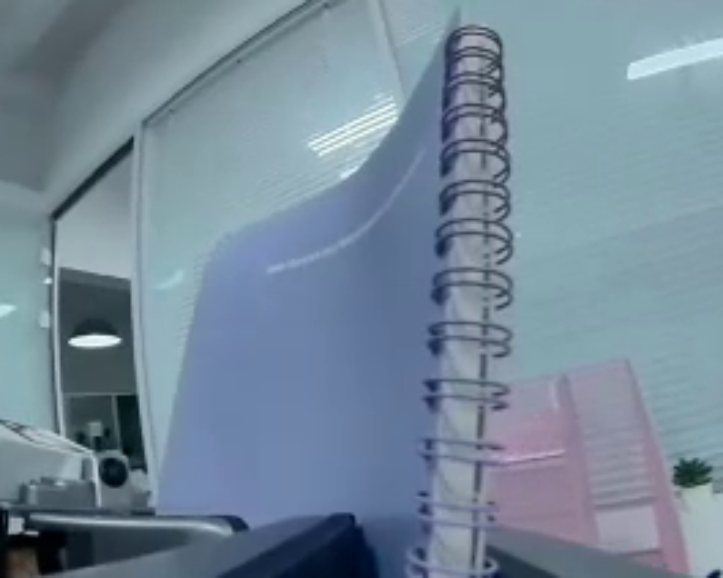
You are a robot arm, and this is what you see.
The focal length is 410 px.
Q: Camera-to-surface at (192,276) range? A rough figure will do.
A: 4 ft
Q: The surface at (315,173) is how far from the camera? A rough figure will do.
A: 4 ft
Q: Estimate depth: the surface at (148,9). A rough figure will do.
A: 6 ft
